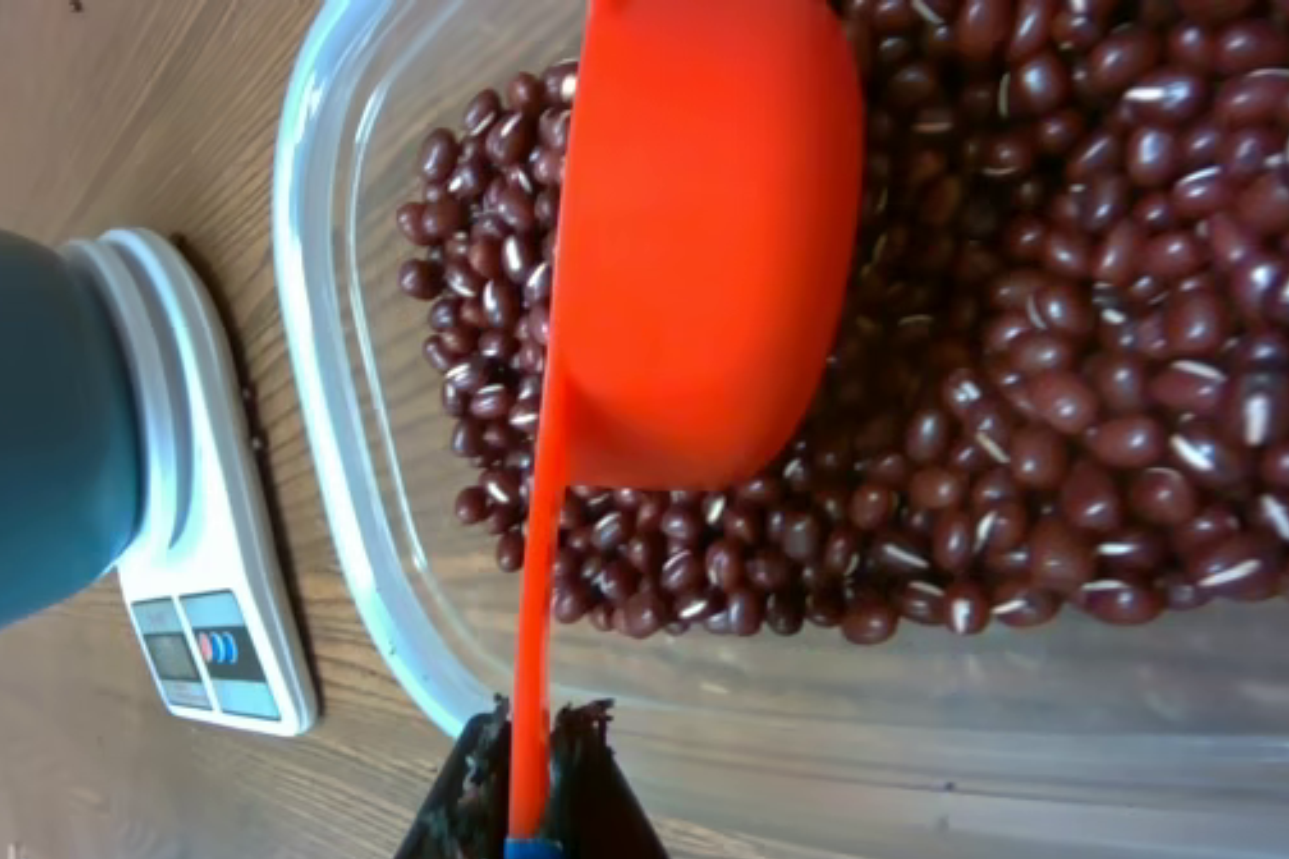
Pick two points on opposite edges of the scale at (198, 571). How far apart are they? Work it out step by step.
Actual size ≈ 21.0 cm
Opposite edges: (118, 232), (238, 726)
Apparent size = √((238 − 118)² + (726 − 232)²) = 508 px
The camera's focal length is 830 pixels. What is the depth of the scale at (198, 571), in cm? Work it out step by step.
Distance from the camera = focal length × actual size ÷ apparent size = 830 × 21.0 ÷ 508 = 34.3 cm
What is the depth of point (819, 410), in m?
0.120
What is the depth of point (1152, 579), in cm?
8.6
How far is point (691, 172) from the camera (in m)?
0.084
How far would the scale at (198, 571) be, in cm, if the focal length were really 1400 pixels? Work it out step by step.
Distance from the camera = focal length × actual size ÷ apparent size = 1400 × 21.0 ÷ 508 = 57.9 cm
